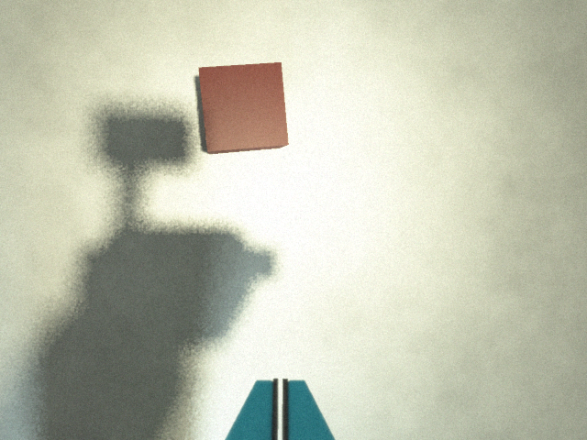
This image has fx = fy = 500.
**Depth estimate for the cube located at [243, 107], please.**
approximately 28.6 centimeters

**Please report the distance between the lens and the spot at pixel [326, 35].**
approximately 33.5 centimeters

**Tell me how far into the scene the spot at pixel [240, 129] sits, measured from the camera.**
approximately 28.7 centimeters

